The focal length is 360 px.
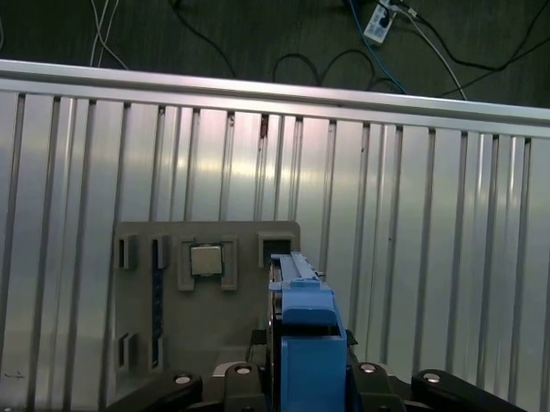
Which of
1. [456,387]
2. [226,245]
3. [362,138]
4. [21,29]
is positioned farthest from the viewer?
[21,29]

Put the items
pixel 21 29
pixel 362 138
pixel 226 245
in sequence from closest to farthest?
pixel 226 245
pixel 362 138
pixel 21 29

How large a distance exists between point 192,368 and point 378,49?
1259 mm

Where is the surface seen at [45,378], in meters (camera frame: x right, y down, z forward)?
(-0.260, 0.195, 0.394)

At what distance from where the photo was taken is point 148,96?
409 millimetres

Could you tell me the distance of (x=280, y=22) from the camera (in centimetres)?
127.2

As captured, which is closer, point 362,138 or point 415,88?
point 362,138

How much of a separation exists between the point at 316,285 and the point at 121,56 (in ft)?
4.520

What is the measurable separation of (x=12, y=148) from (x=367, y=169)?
0.411m

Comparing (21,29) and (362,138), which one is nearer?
(362,138)

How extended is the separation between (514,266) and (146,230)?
17.13 inches

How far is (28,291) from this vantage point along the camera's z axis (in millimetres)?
397

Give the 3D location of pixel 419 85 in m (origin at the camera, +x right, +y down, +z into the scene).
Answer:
(0.529, -0.441, 1.292)

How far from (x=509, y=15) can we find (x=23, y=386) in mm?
1749

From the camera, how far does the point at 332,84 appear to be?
127.4 cm

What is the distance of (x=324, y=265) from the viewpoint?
412 millimetres

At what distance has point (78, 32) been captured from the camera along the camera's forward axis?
1.260 m

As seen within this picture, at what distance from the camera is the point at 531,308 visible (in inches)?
16.50

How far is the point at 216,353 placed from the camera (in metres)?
0.395

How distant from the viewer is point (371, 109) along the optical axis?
425 mm

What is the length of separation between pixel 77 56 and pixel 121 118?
109.2 centimetres

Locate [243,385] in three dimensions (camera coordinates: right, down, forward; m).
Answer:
(-0.009, 0.052, 0.102)

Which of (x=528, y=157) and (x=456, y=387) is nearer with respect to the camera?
(x=456, y=387)
